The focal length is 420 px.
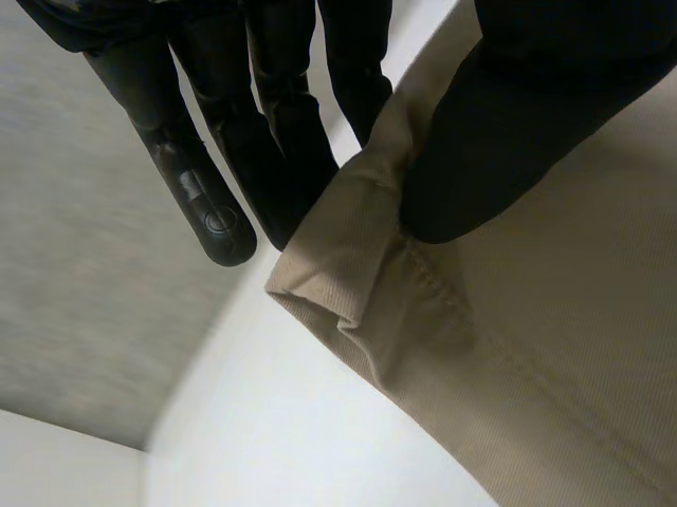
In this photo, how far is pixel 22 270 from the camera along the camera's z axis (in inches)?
23.93

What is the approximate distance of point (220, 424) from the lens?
0.508 metres

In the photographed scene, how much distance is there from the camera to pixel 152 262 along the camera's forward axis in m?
0.678

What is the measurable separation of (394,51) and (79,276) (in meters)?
0.649

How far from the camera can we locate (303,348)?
1.433ft

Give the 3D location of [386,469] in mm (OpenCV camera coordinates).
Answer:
(30, 137, 266)

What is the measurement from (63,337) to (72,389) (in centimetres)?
8.9

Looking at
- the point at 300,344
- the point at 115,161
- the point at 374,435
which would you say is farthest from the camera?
the point at 115,161

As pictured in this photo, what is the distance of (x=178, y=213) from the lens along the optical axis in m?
0.681

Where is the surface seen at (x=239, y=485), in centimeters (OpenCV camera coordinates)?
(-9.7, 22.3, 40.1)

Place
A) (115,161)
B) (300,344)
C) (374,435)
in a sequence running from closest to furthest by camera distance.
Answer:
(374,435)
(300,344)
(115,161)

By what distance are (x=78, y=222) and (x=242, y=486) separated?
0.469 meters

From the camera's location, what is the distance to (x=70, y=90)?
0.594 m

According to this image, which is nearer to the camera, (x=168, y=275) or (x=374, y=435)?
(x=374, y=435)

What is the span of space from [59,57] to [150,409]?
569 millimetres

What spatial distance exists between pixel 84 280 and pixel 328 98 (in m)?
0.508

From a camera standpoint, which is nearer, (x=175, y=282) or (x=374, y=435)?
(x=374, y=435)

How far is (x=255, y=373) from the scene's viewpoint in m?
0.499

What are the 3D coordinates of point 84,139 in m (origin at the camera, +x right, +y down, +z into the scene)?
(-0.379, -0.174, 0.611)

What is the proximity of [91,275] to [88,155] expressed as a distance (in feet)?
0.600

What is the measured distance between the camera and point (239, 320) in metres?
0.643

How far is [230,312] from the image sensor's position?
27.85 inches

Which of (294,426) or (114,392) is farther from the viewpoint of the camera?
(114,392)
